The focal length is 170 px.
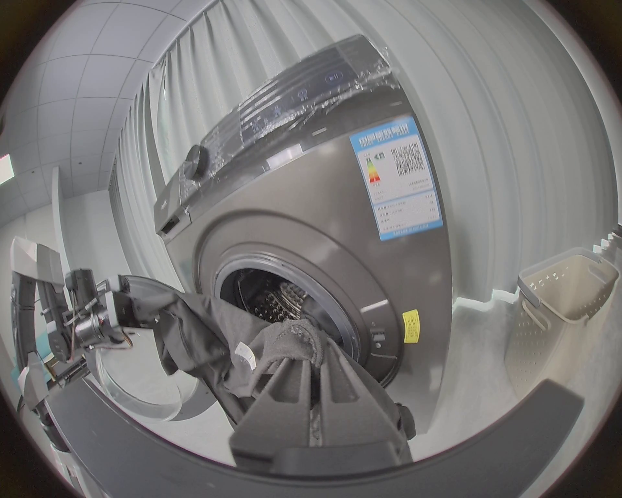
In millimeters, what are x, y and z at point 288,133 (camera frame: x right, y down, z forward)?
(-26, -127, 164)

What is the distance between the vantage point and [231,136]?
0.191m

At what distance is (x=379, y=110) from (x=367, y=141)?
0.035 m

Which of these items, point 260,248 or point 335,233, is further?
point 260,248

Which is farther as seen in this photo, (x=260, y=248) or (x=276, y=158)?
(x=260, y=248)

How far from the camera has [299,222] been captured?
0.662ft

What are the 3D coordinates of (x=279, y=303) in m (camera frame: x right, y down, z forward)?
(-0.127, 0.225, 0.653)

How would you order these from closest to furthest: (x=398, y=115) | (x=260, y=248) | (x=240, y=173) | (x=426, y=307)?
(x=398, y=115) → (x=426, y=307) → (x=240, y=173) → (x=260, y=248)

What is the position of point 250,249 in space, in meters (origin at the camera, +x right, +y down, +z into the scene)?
(-0.095, 0.003, 0.258)

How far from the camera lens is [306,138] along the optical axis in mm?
161

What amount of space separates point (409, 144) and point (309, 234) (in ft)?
0.478

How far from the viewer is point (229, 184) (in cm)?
21.8

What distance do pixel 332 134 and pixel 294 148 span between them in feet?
0.148

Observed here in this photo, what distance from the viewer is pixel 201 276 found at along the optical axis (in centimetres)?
34.9

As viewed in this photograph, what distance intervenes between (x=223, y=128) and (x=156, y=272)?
187.8 centimetres

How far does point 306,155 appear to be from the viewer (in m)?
0.168

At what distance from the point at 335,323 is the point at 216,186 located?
272 millimetres

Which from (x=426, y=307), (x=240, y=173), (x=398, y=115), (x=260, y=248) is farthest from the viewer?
(x=260, y=248)

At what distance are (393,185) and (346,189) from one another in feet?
0.154

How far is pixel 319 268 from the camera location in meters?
0.220

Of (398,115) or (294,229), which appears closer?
(398,115)

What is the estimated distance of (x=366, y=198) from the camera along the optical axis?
0.529 ft

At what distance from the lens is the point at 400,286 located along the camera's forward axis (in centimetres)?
17.6
